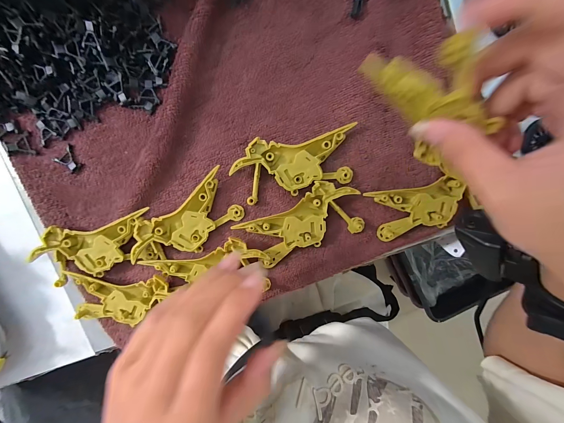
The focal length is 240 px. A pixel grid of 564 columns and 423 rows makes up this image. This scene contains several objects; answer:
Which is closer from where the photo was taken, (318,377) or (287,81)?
(287,81)

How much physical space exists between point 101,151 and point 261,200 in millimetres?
143

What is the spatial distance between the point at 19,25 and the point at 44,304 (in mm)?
231

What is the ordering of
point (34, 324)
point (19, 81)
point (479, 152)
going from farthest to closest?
point (34, 324), point (19, 81), point (479, 152)

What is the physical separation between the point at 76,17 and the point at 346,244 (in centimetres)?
27.4

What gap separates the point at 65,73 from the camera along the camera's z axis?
18.9cm

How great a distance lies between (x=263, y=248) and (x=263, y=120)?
0.11 meters

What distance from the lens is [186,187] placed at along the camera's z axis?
8.39 inches

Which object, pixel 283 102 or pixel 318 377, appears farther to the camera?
pixel 318 377

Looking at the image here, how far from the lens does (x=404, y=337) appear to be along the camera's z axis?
987 mm

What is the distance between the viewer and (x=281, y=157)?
0.21 metres

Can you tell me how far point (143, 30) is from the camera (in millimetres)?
191

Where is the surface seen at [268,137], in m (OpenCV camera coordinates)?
(-0.012, -0.064, 0.209)

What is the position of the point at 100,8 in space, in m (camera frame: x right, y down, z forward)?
(-0.134, -0.150, 0.178)

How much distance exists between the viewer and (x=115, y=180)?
0.692ft

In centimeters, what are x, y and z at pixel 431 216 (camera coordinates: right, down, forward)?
(13.0, 0.4, 21.0)

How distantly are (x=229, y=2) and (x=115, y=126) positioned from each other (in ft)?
0.46

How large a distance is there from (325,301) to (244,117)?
0.914 feet

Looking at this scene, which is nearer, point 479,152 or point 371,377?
point 479,152

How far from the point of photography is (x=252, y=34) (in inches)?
7.83

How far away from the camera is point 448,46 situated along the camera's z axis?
0.11 metres

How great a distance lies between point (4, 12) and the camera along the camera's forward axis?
0.558 ft

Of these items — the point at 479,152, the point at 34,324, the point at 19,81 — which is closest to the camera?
the point at 479,152
